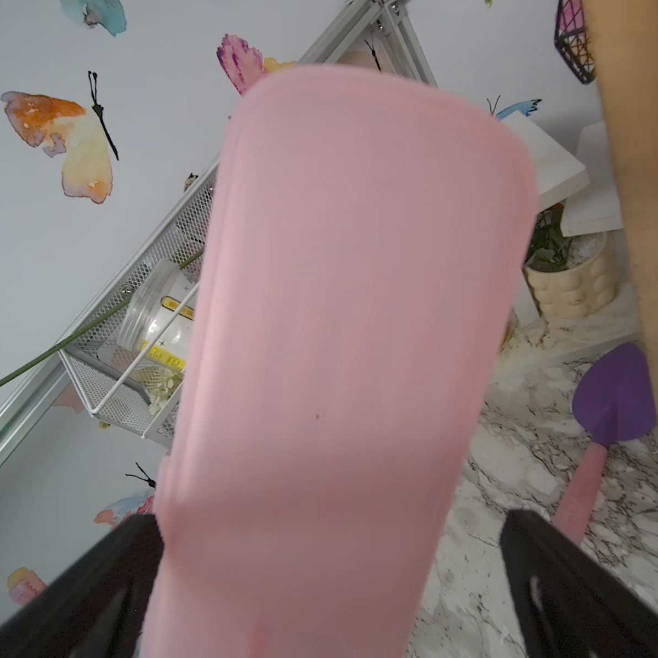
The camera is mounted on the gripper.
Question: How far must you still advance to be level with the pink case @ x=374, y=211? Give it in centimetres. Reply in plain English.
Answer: The forward distance from the fingertips along the tool axis to the pink case @ x=374, y=211 is 2.2 centimetres.

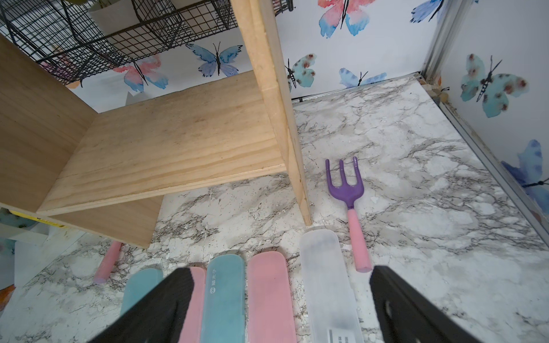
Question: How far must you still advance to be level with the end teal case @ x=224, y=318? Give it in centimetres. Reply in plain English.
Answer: The forward distance from the fingertips along the tool axis to the end teal case @ x=224, y=318 is 13.1 centimetres.

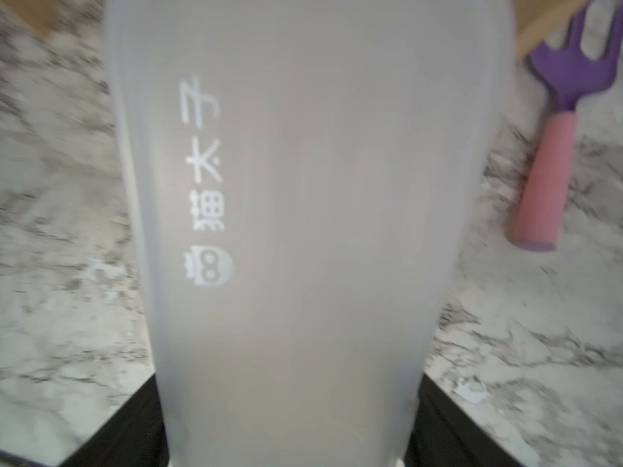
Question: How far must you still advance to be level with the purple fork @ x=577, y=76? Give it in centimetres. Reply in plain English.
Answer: The forward distance from the fingertips along the tool axis to the purple fork @ x=577, y=76 is 18.1 centimetres.

